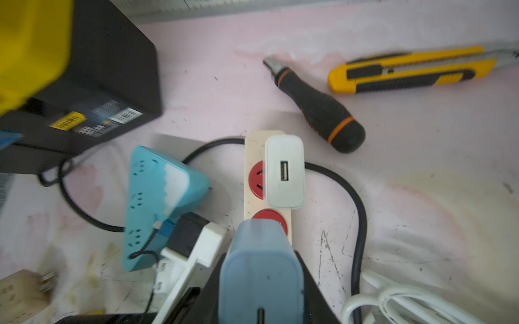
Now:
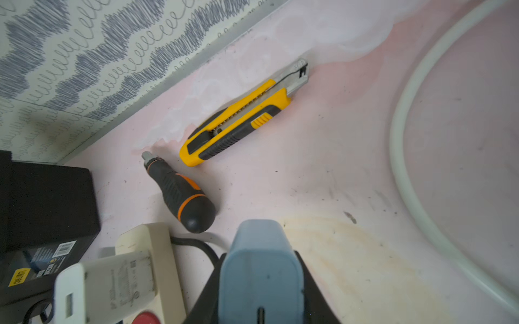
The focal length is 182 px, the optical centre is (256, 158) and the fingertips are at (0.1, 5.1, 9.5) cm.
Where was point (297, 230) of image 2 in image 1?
[445, 183]
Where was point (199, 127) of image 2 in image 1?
[365, 59]
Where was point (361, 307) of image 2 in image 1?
[494, 254]
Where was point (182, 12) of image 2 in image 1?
out of view
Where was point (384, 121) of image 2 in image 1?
out of view
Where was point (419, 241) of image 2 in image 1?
out of view
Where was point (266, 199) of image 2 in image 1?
[416, 149]
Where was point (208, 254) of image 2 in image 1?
[340, 184]
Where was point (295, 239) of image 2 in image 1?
[440, 190]
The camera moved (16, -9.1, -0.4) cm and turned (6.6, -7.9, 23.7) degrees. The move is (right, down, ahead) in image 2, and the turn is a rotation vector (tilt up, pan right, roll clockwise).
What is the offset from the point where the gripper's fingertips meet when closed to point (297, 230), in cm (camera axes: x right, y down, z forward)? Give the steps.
Match in image 1: (445, 183)
Lens distortion: small
With the camera's turn undone = (445, 183) rotated by (-6.6, 7.9, -23.7) degrees = (502, 112)
Shift in x = 502 - 297 = 205 px
Pixels from centre = 502 - 256 = 246 px
Depth = (focal length * move right - pixels from centre * move ahead) / shift = (182 * 16 - 246 * (-0.4)) / 205 = (2912 - (-98.4)) / 205 = 3010.4 / 205 = 14.7 cm
Right of the camera ≈ 3.3 cm
Down from the camera ≈ 5.4 cm
From the fingertips = (right, down, depth) - fingertips = (3.3, 5.4, 14.7) - (0.1, 5.1, 9.5) = (3.2, 0.3, 5.2) cm
Would the fingertips close on that exact spot? no
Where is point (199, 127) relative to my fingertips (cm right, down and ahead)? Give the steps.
Match in image 1: (365, 59)
Lens distortion: small
With the camera's turn undone = (365, 59) rotated by (-6.6, 7.9, -23.7) degrees = (345, 38)
Shift in x = 345 - 199 = 146 px
Pixels from centre = 345 - 256 = 89 px
Depth = (focal length * move right - pixels from centre * move ahead) / shift = (182 * 16 - 89 * (-0.4)) / 146 = (2912 - (-35.6)) / 146 = 2947.6 / 146 = 20.2 cm
Right of the camera = (x - centre x) * depth / focal length = (199 - 256) * 20.2 / 182 = -6.3 cm
Down from the camera = (y - centre y) * depth / focal length = (127 - 158) * 20.2 / 182 = -3.4 cm
From the fingertips = (right, down, depth) - fingertips = (-6.3, -3.4, 20.2) - (0.1, 5.1, 9.5) = (-6.4, -8.5, 10.7) cm
Would the fingertips close on that exact spot? no
